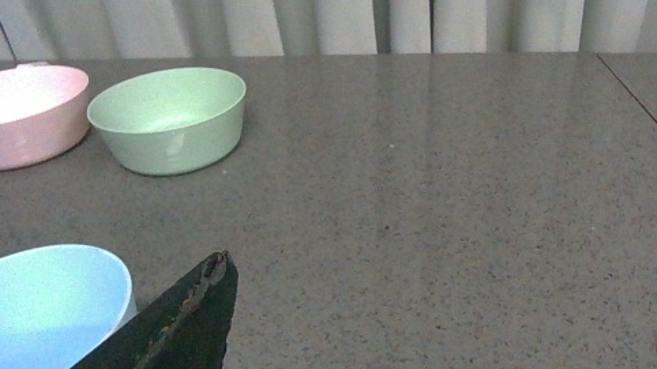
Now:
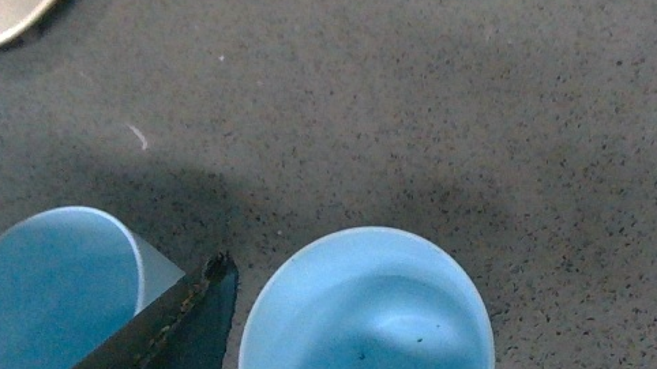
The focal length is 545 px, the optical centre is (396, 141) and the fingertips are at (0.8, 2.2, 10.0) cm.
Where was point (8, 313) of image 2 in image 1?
out of view
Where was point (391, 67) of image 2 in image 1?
[108, 229]
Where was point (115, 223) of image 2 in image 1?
out of view
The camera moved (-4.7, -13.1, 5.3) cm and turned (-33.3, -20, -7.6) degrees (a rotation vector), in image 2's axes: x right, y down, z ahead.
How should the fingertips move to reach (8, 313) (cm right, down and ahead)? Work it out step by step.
In image 1: out of view, so can't triangulate
Depth by eye ~ 20.2 cm
Right of the camera ~ -14.6 cm
Down from the camera ~ 6.5 cm
From the fingertips = (right, down, depth) - fingertips = (-14.6, 6.5, 20.2) - (0.8, 2.2, 10.0) = (-15.4, 4.3, 10.2) cm
Is that point where the fingertips would close? no
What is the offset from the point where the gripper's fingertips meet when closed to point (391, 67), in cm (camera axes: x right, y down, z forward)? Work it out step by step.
In image 1: (108, 229)
Lens distortion: small
Without the rotation = (108, 229) rotated by (33.3, 20, 7.6) degrees = (322, -124)
Shift in y = -124 - 67 = -191 px
Pixels from centre = -124 - 141 = -265 px
Depth = (focal length * move down - pixels from centre * move ahead) / shift = (545 * (-13.1) - (-265) * 5.3) / (-191) = (-7139.5 - (-1404.5)) / (-191) = -5735 / (-191) = 30.0 cm
Right of the camera = (x - centre x) * depth / focal length = (391 - 396) * 30.0 / 545 = -0.3 cm
Down from the camera = (y - centre y) * depth / focal length = (67 - 141) * 30.0 / 545 = -4.1 cm
From the fingertips = (right, down, depth) - fingertips = (-0.3, -4.1, 30.0) - (0.8, 2.2, 10.0) = (-1.1, -6.3, 20.0) cm
Is that point where the fingertips would close? no
